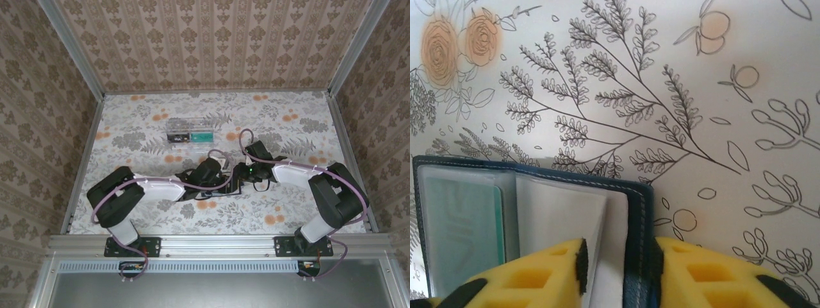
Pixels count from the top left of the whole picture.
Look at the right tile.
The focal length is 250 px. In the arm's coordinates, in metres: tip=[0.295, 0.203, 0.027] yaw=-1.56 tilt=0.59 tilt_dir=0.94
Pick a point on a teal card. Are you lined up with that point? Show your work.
Teal card: at (461, 231)
Spot straight below the gripper: (629, 240)
Error right in the image ≈ -0.095 m
Error up in the image ≈ -0.009 m, after correcting for the viewing angle (in raw pixels, the point is above the landing spot)
Image right, in the arm's axes = (cos(yaw), sin(yaw)) = (cos(-1.56), sin(-1.56)) = (0.011, -1.000)
Image up, in the arm's axes = (-sin(yaw), cos(yaw)) = (1.000, 0.011)
Move = error right · image right + error up · image up = -0.095 · (0.011, -1.000) + (-0.009) · (1.000, 0.011) = (-0.010, 0.095) m
New position = tip + move = (0.295, 0.203) + (-0.010, 0.095) = (0.285, 0.298) m
Distance to move = √((-0.010)² + 0.095²) = 0.096 m
Lined up (within 0.02 m)? 0.096 ≥ 0.02, so no
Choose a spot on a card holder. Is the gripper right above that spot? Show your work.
Card holder: at (637, 215)
Spot straight below the gripper: (629, 240)
Error right in the image ≈ 0.004 m
Error up in the image ≈ 0.011 m
Image right, in the arm's axes = (cos(yaw), sin(yaw)) = (cos(-1.56), sin(-1.56)) = (0.011, -1.000)
Image up, in the arm's axes = (-sin(yaw), cos(yaw)) = (1.000, 0.011)
Move = error right · image right + error up · image up = 0.004 · (0.011, -1.000) + 0.011 · (1.000, 0.011) = (0.011, -0.004) m
New position = tip + move = (0.295, 0.203) + (0.011, -0.004) = (0.306, 0.199) m
Distance to move = √(0.011² + (-0.004)²) = 0.012 m
Lined up (within 0.02 m)? 0.012 < 0.02, so yes
